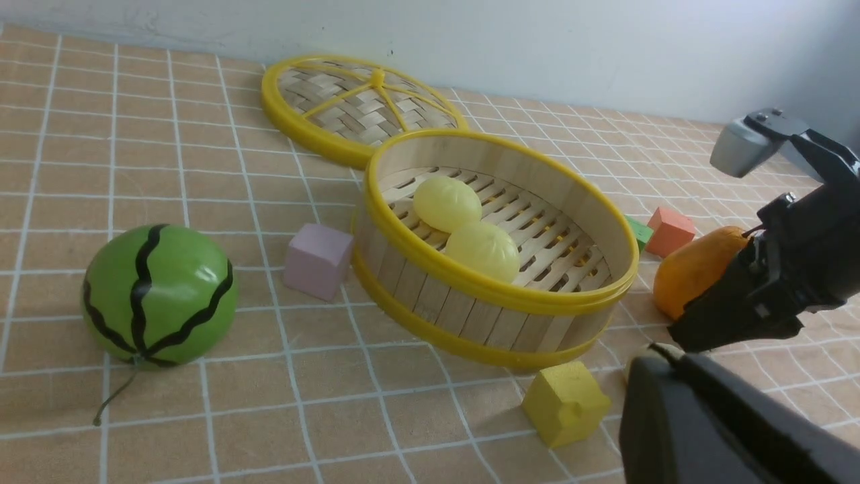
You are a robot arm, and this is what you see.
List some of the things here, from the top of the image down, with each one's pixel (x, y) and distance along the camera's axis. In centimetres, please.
1. bamboo steamer lid: [340, 109], 59.1 cm
2. beige round toy: [445, 204], 45.5 cm
3. red block: [672, 230], 58.3 cm
4. green block: [643, 233], 55.8 cm
5. beige round toy: [483, 247], 41.5 cm
6. bamboo steamer basket: [579, 253], 50.3 cm
7. pink block: [317, 260], 39.6 cm
8. green toy watermelon: [160, 296], 29.3 cm
9. yellow block: [565, 404], 35.8 cm

